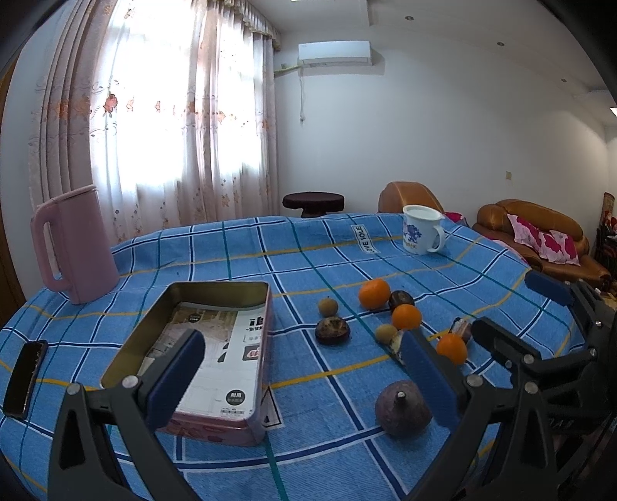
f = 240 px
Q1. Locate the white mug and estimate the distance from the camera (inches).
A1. 420,230, 18.6 inches

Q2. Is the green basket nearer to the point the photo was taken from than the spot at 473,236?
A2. No green basket in this image.

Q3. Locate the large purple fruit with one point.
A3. 402,407

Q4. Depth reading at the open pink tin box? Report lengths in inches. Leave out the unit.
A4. 9.9

